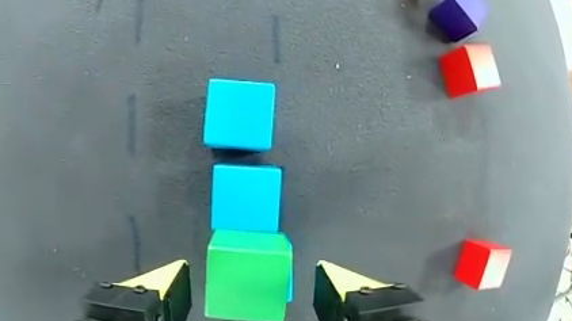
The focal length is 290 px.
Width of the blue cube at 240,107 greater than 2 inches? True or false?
False
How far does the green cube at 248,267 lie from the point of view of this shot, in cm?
9.5 centimeters.
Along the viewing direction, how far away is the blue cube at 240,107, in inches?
Roughly 4.9 inches from the viewpoint.
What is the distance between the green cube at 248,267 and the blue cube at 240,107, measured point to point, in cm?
~6.8 centimeters
